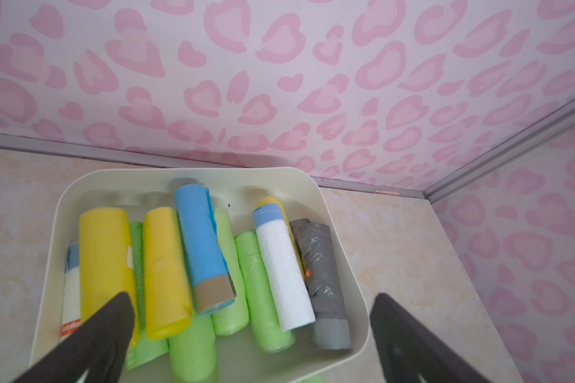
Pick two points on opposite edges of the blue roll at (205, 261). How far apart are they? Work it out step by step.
True size ≈ 14.7 cm
Opposite edges: (186, 185), (218, 311)
Size in pixels = √((218 - 186)² + (311 - 185)²) = 130 px
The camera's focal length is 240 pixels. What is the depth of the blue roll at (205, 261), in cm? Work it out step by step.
Depth = focal length × true size / size in pixels = 240 × 14.7 / 130 = 27.1 cm
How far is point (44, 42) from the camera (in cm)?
28.4
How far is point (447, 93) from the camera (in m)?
0.404
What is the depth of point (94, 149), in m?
0.409
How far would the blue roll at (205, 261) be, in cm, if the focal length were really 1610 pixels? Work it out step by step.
Depth = focal length × true size / size in pixels = 1610 × 14.7 / 130 = 182.1 cm
